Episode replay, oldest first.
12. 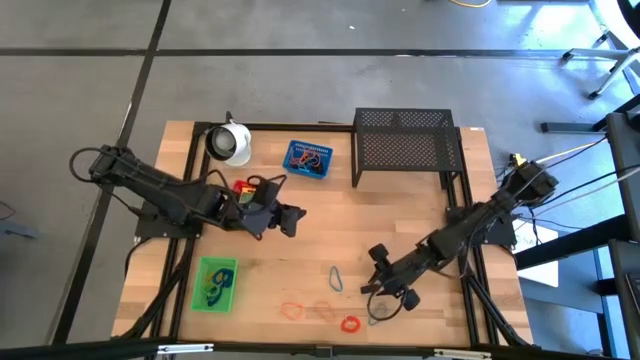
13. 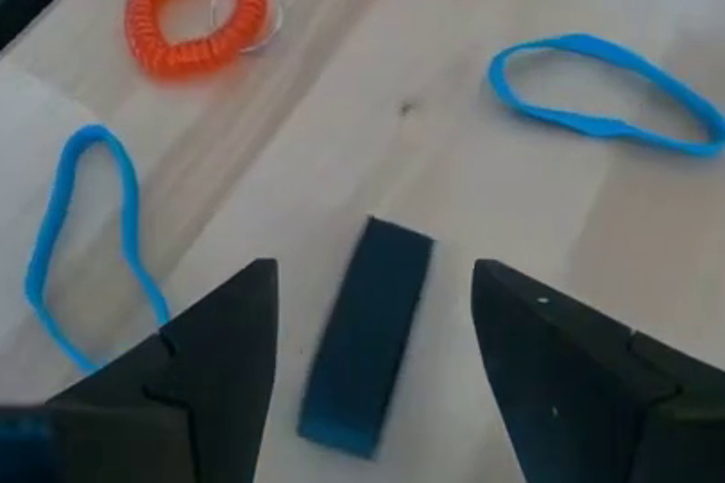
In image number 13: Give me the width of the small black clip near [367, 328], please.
around 0.8 in
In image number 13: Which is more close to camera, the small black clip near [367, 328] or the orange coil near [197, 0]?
the small black clip
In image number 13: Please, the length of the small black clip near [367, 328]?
around 2.2 in
